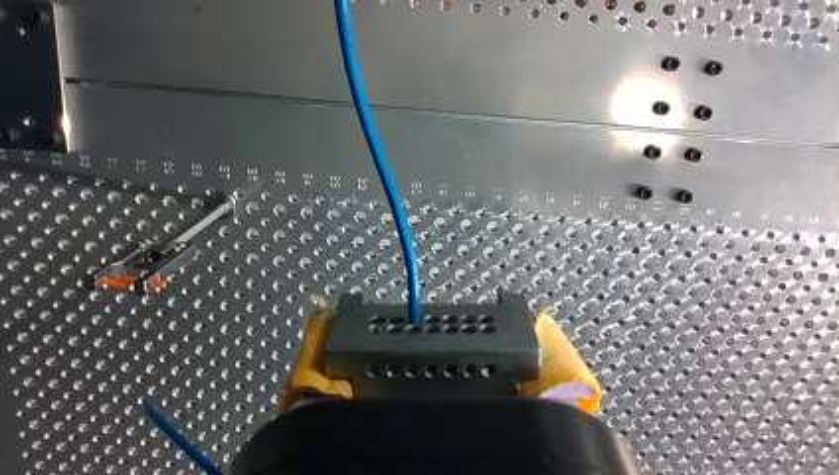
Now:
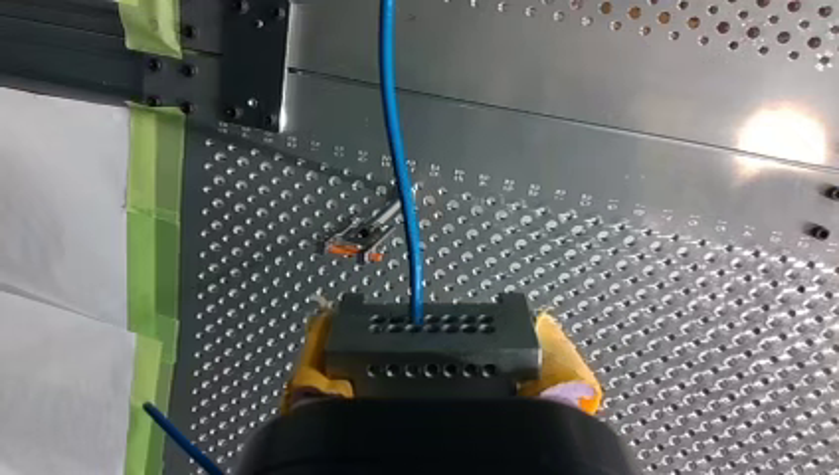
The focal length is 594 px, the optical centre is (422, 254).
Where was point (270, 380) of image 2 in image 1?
[110, 429]
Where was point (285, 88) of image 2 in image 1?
[66, 101]
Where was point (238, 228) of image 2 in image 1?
[40, 266]
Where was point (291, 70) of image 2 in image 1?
[70, 80]
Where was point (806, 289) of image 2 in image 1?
[640, 250]
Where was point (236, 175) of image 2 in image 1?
[26, 206]
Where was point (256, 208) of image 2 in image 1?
[56, 241]
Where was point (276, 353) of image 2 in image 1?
[111, 398]
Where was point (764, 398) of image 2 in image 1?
[619, 361]
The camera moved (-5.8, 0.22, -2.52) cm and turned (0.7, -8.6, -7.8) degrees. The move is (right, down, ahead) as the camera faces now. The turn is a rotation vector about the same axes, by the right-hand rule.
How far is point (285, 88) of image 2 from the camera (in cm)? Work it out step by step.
Same point in image 1: (66, 101)
Lens distortion: small
With the camera's turn undone = (66, 101) rotated by (-0.7, 8.6, 7.8) degrees = (200, 82)
Shift in x = 200 - 285 = -85 px
Pixels from centre = 200 - 422 = -222 px
Depth = (focal length * move right - pixels from centre * move ahead) / shift = (594 * (-5.8) - (-222) * (-2.52)) / (-85) = (-3445.2 - 559.44) / (-85) = -4004.64 / (-85) = 47.1 cm
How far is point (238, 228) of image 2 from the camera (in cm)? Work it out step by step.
Same point in image 1: (40, 266)
Lens distortion: small
With the camera's turn undone = (40, 266) rotated by (-0.7, 8.6, 7.8) degrees = (157, 230)
Shift in x = 157 - 238 = -81 px
Pixels from centre = 157 - 422 = -265 px
Depth = (focal length * move right - pixels from centre * move ahead) / shift = (594 * (-5.8) - (-265) * (-2.52)) / (-81) = (-3445.2 - 667.8) / (-81) = -4113 / (-81) = 50.8 cm
